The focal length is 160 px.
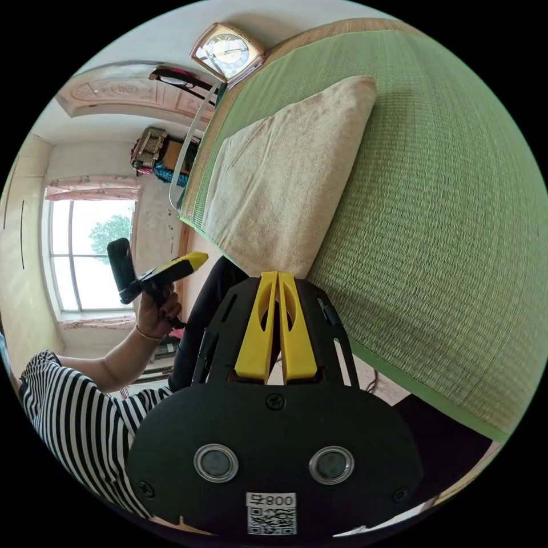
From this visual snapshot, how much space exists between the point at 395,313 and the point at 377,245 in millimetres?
73

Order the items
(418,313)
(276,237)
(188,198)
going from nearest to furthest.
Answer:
(418,313) < (276,237) < (188,198)

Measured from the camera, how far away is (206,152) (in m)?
0.598

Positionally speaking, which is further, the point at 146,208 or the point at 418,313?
the point at 146,208

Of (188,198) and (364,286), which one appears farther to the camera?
(188,198)

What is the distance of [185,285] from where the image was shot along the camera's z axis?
10.032 feet

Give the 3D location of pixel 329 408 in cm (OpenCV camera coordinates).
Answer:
(1.8, 4.4, 4.2)

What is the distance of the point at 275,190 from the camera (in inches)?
8.78

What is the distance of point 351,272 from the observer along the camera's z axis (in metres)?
0.170

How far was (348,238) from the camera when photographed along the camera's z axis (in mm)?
173

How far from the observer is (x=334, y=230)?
0.611 ft

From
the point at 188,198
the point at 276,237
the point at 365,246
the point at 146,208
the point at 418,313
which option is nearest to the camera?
the point at 418,313

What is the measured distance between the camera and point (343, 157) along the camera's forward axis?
15.2 centimetres

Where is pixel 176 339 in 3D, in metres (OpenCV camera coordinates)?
(-2.188, 1.344, 2.962)

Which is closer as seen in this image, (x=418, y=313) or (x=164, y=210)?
(x=418, y=313)

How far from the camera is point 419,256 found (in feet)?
0.381

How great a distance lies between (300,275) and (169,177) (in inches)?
113.24

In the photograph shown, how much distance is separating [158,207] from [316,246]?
134.00 inches

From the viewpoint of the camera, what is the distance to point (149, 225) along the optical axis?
7.910 ft

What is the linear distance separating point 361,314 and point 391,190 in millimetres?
142

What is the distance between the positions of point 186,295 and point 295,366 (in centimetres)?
349.5

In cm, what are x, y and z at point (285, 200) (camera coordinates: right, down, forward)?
(1.2, -10.9, 21.0)

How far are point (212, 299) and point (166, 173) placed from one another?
2.588 meters
